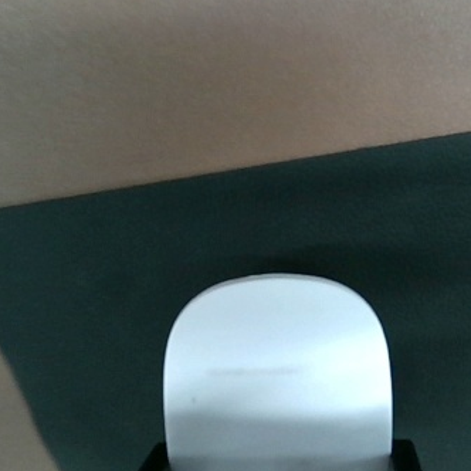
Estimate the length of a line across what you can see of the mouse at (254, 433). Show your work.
True span ≈ 6.1 cm
Endpoints: (165, 433), (392, 433)
Apparent span = 392 - 165 = 227 px
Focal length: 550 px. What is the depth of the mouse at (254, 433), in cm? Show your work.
Distance from the camera = focal length · true span / apparent span = 550 · 6.1 / 227 = 14.8 cm
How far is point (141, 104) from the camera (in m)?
0.140
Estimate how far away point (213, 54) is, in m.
0.135
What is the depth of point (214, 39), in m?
0.134
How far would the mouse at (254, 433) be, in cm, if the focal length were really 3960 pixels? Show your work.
Distance from the camera = focal length · true span / apparent span = 3960 · 6.1 / 227 = 106.4 cm
